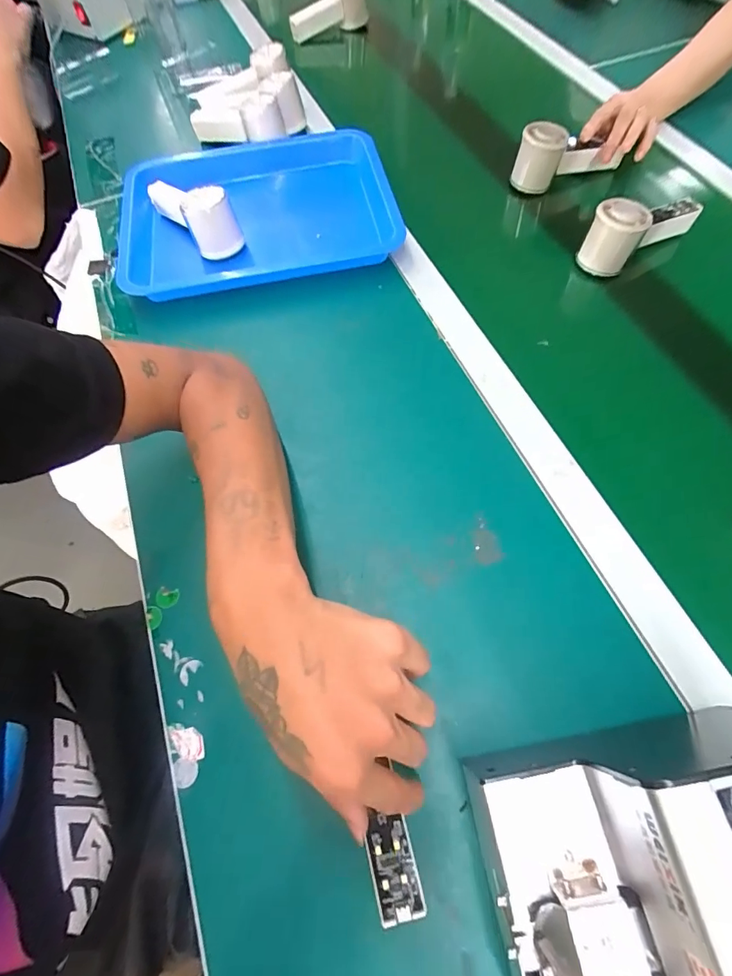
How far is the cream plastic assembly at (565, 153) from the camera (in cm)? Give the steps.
Endpoints: (515, 159), (621, 159)
Actual size ≈ 13.8 cm
Size in the image = 621 - 515 = 106 px
Focal length ≈ 420 px
Depth = focal length · actual size / size in the image = 420 · 13.8 / 106 = 54.7 cm
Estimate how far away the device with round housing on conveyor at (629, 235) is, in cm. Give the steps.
Endpoints: (578, 268), (690, 200)
Actual size ≈ 14.9 cm
Size in the image = √((690 - 578)² + (268 - 200)²) = 131 px
Depth = focal length · actual size / size in the image = 420 · 14.9 / 131 = 47.8 cm
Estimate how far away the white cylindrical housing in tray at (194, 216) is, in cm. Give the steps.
Endpoints: (158, 180), (233, 257)
Actual size ≈ 13.4 cm
Size in the image = √((233 - 158)² + (257 - 180)²) = 107 px
Depth = focal length · actual size / size in the image = 420 · 13.4 / 107 = 52.6 cm
